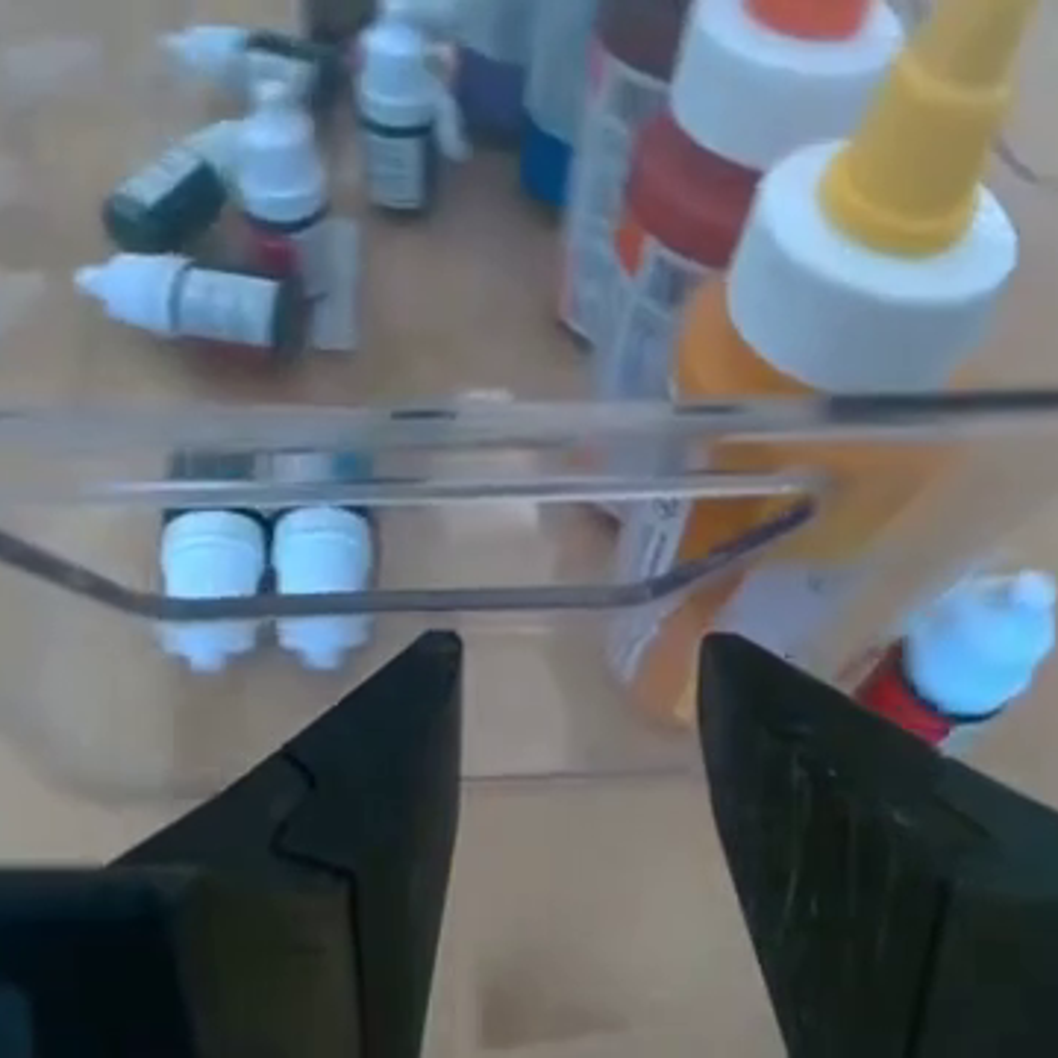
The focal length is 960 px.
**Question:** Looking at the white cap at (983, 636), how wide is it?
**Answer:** 2.5 centimetres

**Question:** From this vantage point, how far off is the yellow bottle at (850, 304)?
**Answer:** 10.5 centimetres

